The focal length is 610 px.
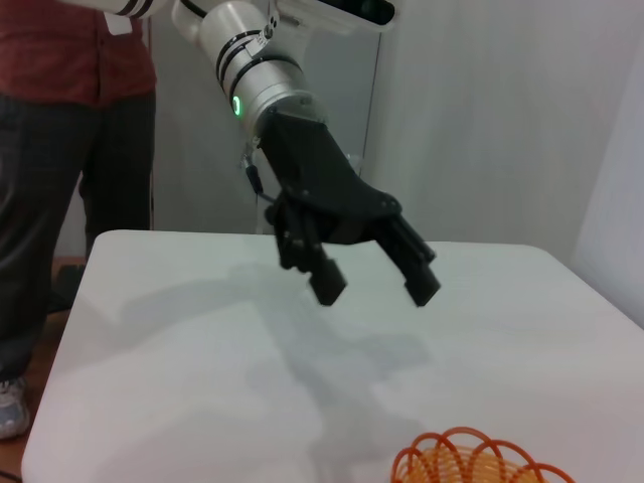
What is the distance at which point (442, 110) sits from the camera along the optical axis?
1.383m

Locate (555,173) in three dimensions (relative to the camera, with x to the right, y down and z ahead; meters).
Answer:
(0.345, -0.106, 0.932)

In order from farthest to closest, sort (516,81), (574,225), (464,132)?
(464,132) → (516,81) → (574,225)

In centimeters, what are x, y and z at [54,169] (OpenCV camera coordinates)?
(-44.3, -11.9, 99.4)

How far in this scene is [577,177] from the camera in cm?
87.8

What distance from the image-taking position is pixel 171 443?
432 mm

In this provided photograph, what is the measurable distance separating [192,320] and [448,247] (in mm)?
398

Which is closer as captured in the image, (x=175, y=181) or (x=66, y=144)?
(x=66, y=144)

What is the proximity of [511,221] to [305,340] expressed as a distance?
0.612 metres

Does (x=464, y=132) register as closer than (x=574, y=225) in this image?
No

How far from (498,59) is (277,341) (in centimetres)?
79.2

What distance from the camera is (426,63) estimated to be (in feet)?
4.905

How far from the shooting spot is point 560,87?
92.9cm

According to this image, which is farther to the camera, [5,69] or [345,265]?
[5,69]

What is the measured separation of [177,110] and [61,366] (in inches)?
51.51

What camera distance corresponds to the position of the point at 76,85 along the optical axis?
3.154 ft

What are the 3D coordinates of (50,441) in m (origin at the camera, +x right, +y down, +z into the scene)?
(-0.189, 0.135, 0.418)

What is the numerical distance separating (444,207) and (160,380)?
971 mm

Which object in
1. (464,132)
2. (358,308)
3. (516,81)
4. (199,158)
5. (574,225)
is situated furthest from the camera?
(199,158)

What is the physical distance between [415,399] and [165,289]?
27.4 centimetres

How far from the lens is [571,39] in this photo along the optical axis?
0.911 metres

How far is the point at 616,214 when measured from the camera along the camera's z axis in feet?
2.588

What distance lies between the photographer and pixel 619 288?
77.8 cm
